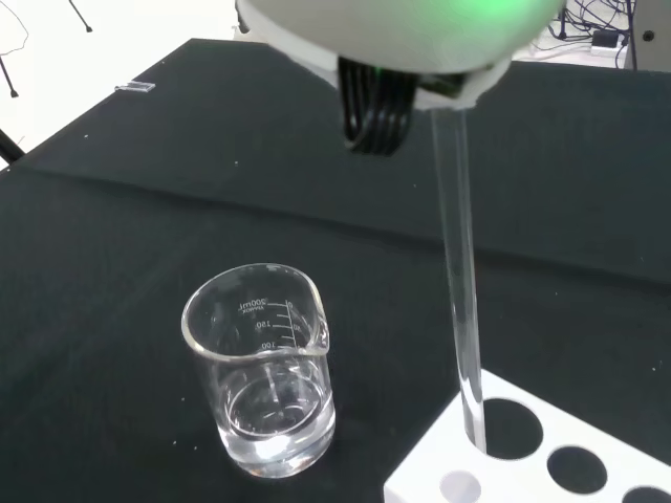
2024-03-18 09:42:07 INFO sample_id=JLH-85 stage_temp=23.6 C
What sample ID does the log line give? JLH-85
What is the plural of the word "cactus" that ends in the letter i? Cacti
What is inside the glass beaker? There is a clear liquid in the bottom of the beaker.
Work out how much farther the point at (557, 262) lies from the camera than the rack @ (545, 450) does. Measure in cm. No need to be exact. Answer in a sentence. The additional distance from the camera to the point at (557, 262), beyond the rack @ (545, 450), is 22 cm.
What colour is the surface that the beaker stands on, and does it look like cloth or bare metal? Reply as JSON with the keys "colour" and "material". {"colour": "black", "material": "cloth"}
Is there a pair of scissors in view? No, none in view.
